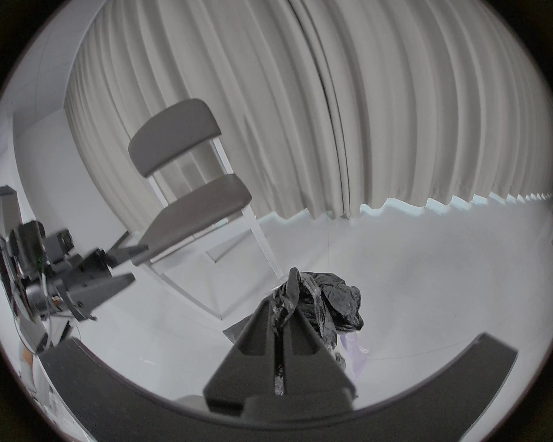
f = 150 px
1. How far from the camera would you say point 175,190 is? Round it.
about 1.02 m
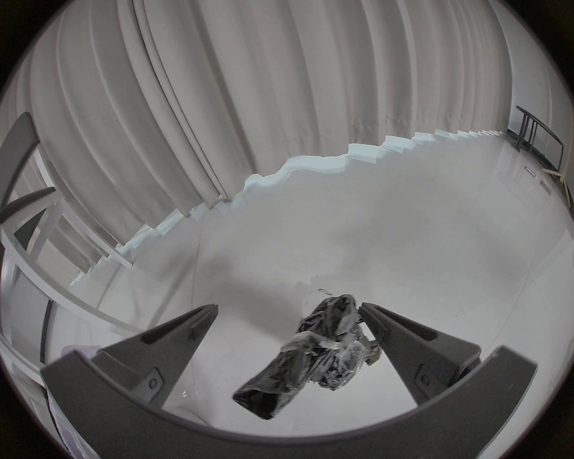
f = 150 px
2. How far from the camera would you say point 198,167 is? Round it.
about 0.42 m
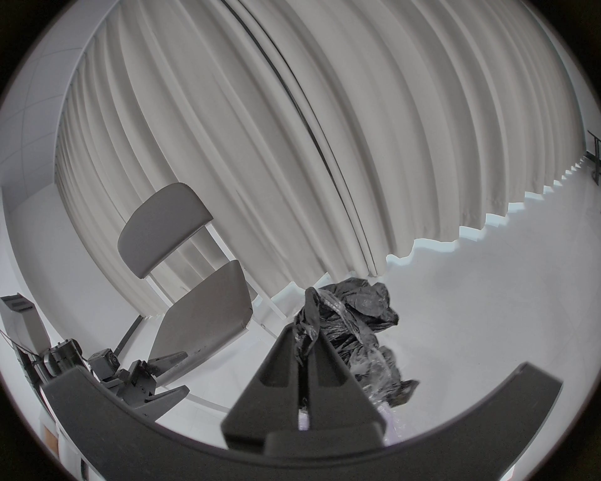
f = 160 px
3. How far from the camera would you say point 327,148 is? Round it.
about 0.48 m
